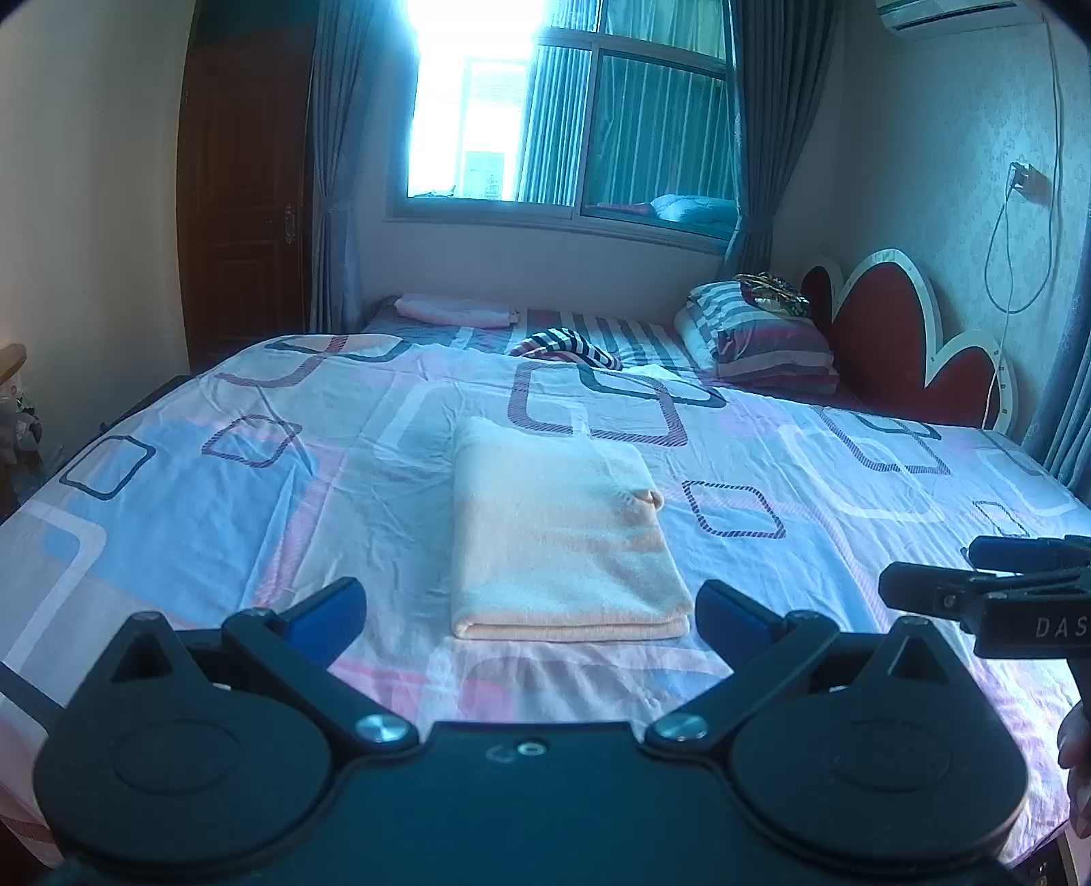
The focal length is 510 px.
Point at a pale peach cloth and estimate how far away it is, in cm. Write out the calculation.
Location: (560, 539)
Opposite edges: (453, 524), (659, 524)
Span in pixels = 659 − 453 = 206 px
Physical span ≈ 17.5 cm
Depth = focal length × physical span / span in pixels = 510 × 17.5 / 206 = 43.3 cm
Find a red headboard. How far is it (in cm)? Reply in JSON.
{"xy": [887, 334], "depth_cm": 145.9}
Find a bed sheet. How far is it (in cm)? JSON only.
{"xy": [239, 491], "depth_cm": 44.4}
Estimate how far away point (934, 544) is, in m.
0.506
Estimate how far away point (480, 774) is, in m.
0.053
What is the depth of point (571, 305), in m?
2.226
